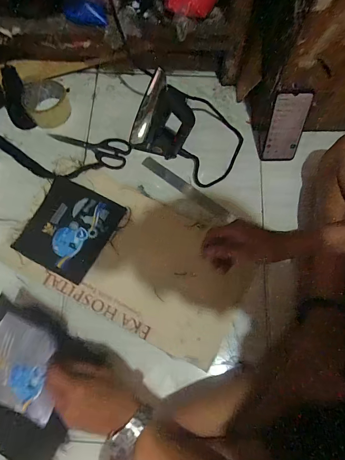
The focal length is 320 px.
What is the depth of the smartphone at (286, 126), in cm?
65.4
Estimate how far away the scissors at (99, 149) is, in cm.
72.3
